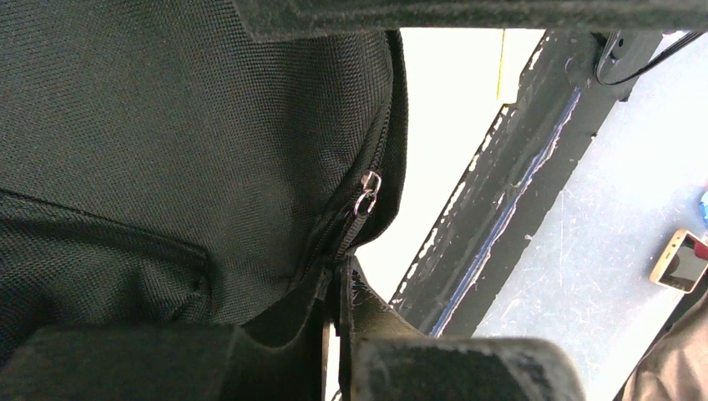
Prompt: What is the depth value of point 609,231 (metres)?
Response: 0.394 metres

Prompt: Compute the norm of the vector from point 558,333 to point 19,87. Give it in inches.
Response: 19.7 inches

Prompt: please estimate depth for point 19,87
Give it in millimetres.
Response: 100 millimetres

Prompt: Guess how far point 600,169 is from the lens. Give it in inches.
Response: 13.5 inches

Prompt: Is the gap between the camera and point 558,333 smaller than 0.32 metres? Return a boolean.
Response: False

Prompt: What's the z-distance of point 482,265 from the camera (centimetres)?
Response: 31.1 centimetres

